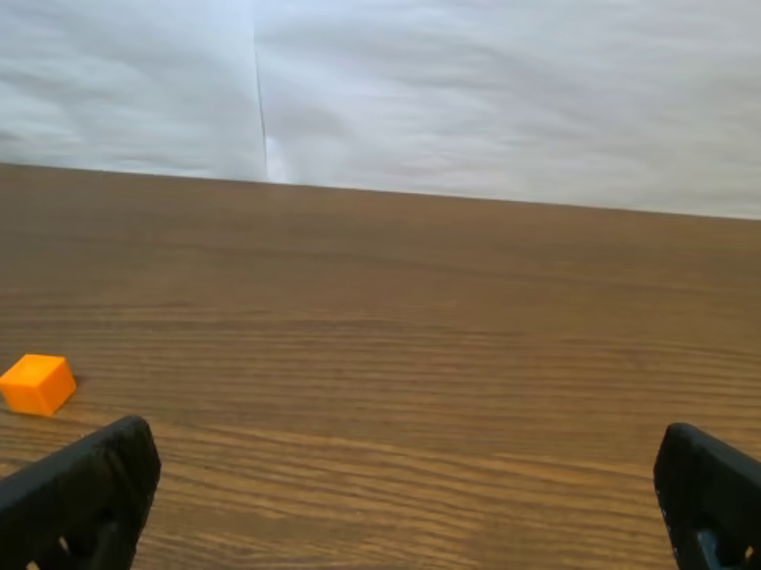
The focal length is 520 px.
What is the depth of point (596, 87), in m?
0.55
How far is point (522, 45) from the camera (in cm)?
53.2
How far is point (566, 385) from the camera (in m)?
0.36
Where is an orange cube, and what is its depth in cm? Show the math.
Pixel: (37, 382)
Edges: (36, 355), (36, 414)
Size in pixels = 414 - 355 = 59 px
Actual size ≈ 3.7 cm
Distance from the camera = focal length · actual size / size in pixels = 520 · 3.7 / 59 = 32.6 cm
